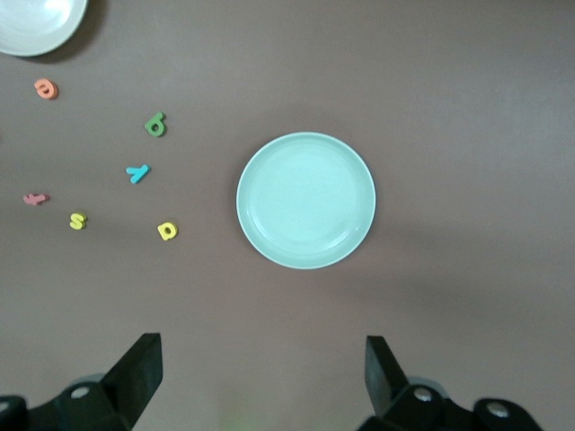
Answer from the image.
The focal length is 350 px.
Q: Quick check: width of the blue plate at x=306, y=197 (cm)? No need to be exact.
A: 20 centimetres.
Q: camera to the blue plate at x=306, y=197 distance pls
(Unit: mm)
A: 515 millimetres.
